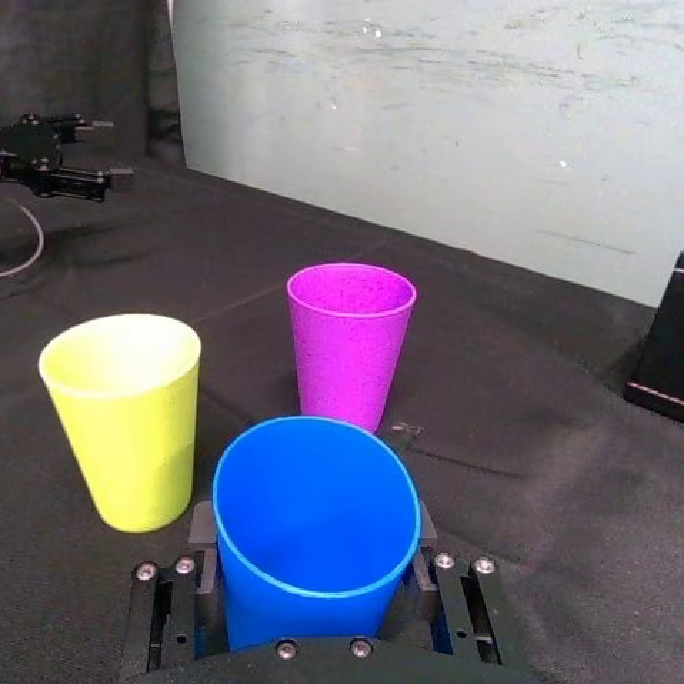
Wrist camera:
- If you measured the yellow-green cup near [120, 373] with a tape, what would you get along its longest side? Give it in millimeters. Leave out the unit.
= 93
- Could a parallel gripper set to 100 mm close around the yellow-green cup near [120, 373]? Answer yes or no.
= yes
